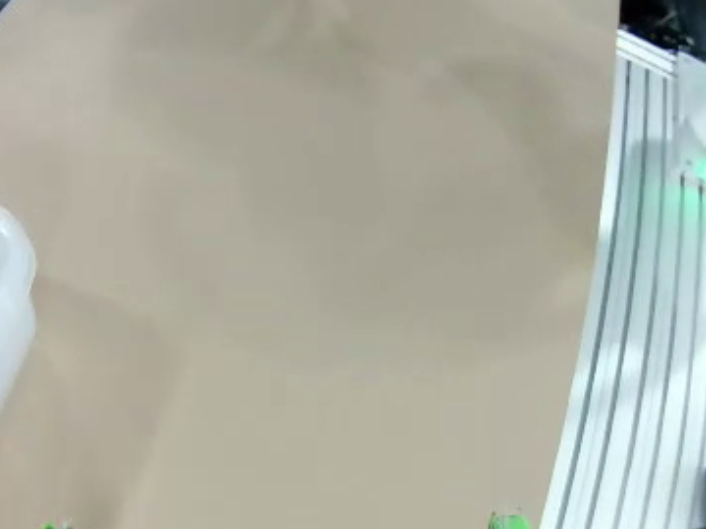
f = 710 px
Give the depth of point (279, 189) relative to the camera. Use m. No need to be exact. Return JSON.
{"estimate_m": 0.56}
Taking 0.3 m as the threshold, is point (171, 93) beyond it from the camera? Return JSON.
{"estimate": true}
Tell me which of point (646, 449) and point (469, 506) is more distant from the lens. Return JSON.
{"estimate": "point (646, 449)"}
What is the range offset of point (24, 67) behind point (281, 504)? Use m. No need to be exact. Return JSON.
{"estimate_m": 0.14}
What's the distance between point (24, 67) and point (171, 93)? Use m. No need to be exact. Return JSON.
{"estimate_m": 0.14}
how far between point (469, 506) and point (646, 449)
Use m. No need to be exact. Return JSON.
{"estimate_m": 0.30}
i need the depth for point (432, 469)
Use m. No need to be exact. Return JSON.
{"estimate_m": 0.48}
